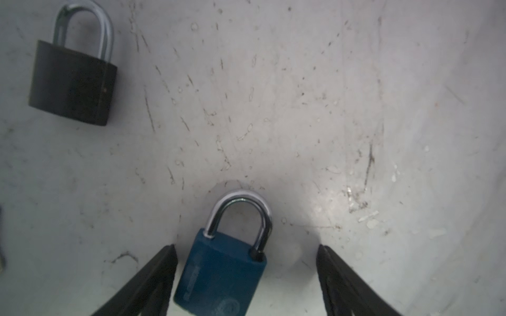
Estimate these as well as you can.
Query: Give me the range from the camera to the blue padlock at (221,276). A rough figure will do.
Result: 8 centimeters
